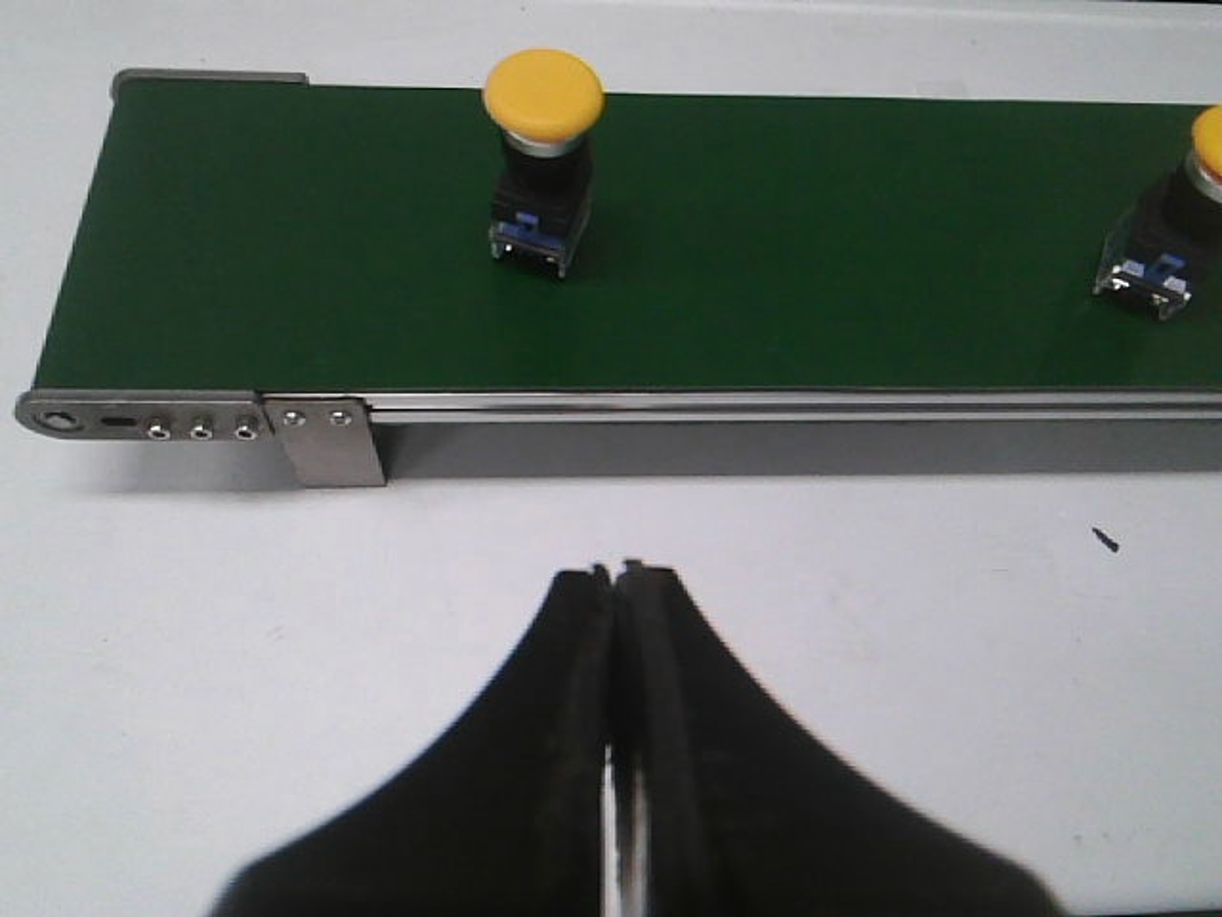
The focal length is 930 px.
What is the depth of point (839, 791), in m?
0.070
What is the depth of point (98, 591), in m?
0.352
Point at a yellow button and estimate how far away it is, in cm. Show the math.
Position in the image: (541, 94)
Opposite edges: (484, 96), (602, 96)
Apparent size = 602 - 484 = 118 px
Physical size ~ 3.9 cm
Depth = focal length * physical size / apparent size = 930 * 3.9 / 118 = 30.7 cm
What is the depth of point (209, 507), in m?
0.372
